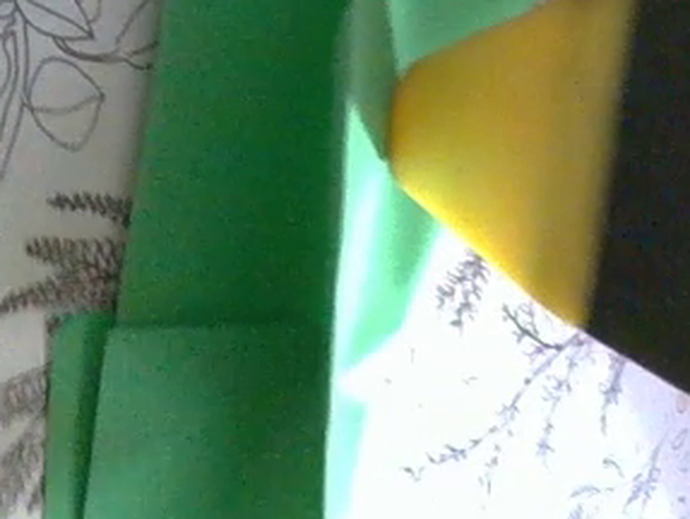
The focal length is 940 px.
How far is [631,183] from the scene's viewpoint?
0.294ft

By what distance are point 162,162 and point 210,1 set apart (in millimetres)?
21

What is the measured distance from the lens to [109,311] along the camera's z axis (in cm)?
11.4

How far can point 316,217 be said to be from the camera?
0.131m

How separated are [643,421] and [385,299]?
12.9cm

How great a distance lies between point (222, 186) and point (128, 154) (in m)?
0.013

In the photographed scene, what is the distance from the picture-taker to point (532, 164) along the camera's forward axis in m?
0.096

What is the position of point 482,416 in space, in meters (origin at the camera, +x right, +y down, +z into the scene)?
(0.027, 0.031, 0.181)

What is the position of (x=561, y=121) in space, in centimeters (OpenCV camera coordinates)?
(2.2, -1.4, 9.3)

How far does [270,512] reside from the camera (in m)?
0.128

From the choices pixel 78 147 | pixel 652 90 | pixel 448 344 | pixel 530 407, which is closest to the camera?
pixel 652 90

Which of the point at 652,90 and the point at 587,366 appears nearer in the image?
the point at 652,90

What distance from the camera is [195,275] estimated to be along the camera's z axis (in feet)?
0.396

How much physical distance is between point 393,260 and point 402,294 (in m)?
0.012

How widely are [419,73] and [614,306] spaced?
0.041 meters

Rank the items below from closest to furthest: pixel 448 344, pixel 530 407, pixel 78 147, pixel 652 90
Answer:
pixel 652 90 → pixel 78 147 → pixel 448 344 → pixel 530 407

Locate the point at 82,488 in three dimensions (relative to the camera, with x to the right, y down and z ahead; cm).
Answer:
(-3.1, 2.7, 11.4)

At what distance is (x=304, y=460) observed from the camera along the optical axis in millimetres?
130

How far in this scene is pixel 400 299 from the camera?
15.0 centimetres

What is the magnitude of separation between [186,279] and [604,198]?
0.179 feet

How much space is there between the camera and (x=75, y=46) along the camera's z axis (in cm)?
10.6

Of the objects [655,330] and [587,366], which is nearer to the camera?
[655,330]

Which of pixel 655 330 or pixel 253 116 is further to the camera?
pixel 253 116
